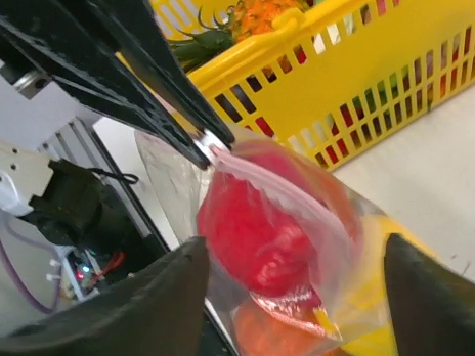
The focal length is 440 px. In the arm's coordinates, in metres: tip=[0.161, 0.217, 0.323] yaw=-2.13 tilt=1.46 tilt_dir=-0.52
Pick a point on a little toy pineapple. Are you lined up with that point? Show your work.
Little toy pineapple: pixel (259, 14)
Where the gripper would land, going straight down: (325, 284)
Gap right in the image ≈ -0.096 m
Gap up in the image ≈ 0.366 m
Image right, in the arm's axes = (cos(yaw), sin(yaw)) = (cos(-2.13), sin(-2.13)) = (-0.531, -0.848)
Image up, in the arm's axes = (-sin(yaw), cos(yaw)) = (0.848, -0.531)
Move = gap right · image right + gap up · image up = -0.096 · (-0.531, -0.848) + 0.366 · (0.848, -0.531) = (0.361, -0.113) m
Goal = tip + move = (0.161, 0.217) + (0.361, -0.113) = (0.522, 0.104) m
Distance to move = √(0.361² + (-0.113)²) = 0.378 m
Lined up (within 0.02 m)? 0.378 ≥ 0.02, so no
